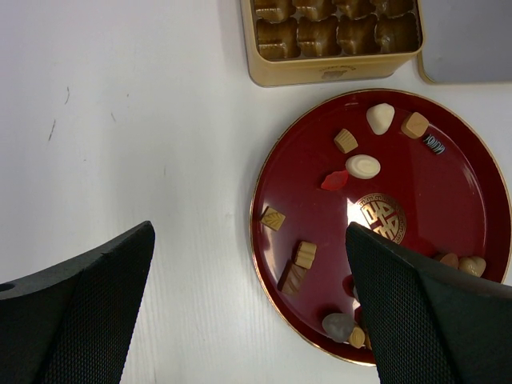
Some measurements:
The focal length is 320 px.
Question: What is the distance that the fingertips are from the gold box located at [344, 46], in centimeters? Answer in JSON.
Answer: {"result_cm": 30}

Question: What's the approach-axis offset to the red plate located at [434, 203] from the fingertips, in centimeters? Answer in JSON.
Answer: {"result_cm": 14}

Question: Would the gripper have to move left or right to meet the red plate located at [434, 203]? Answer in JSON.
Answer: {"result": "right"}

